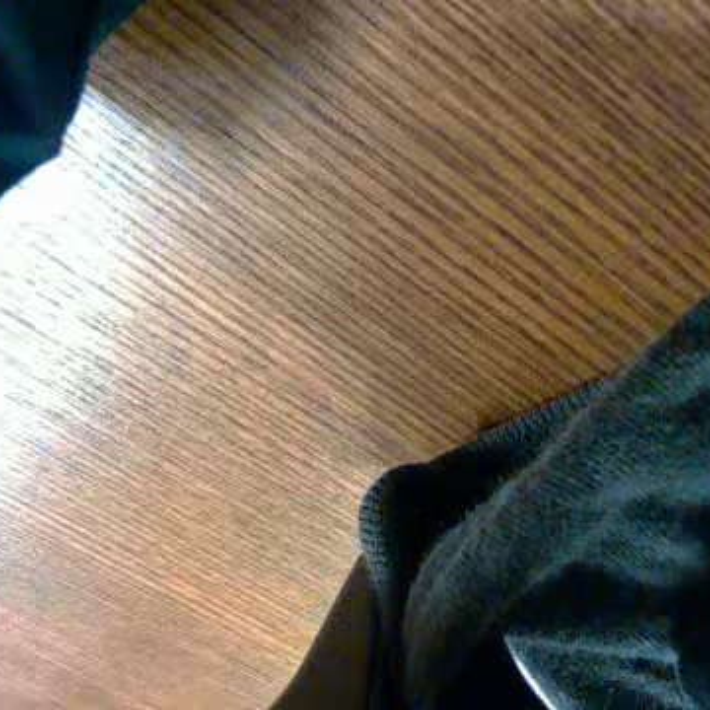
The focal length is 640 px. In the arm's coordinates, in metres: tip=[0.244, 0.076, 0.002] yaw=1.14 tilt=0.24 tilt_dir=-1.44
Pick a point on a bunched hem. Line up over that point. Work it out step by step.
Bunched hem: pixel (572, 515)
Where the gripper would land: (424, 529)
Error right in the picture ~ 0.021 m
Error up in the picture ~ 0.013 m
Picture right, in the arm's axes = (cos(yaw), sin(yaw)) = (cos(1.14), sin(1.14)) = (0.418, 0.909)
Picture up, in the arm's axes = (-sin(yaw), cos(yaw)) = (-0.909, 0.418)
Move = error right * picture right + error up * picture up = 0.021 * (0.418, 0.909) + 0.013 * (-0.909, 0.418) = (-0.003, 0.025) m
Goal = tip + move = (0.244, 0.076) + (-0.003, 0.025) = (0.241, 0.101) m
Distance to move = sqrt((-0.003)**2 + 0.025**2) = 0.025 m
Already lined up (within 0.02 m)? 0.025 >= 0.02, so no
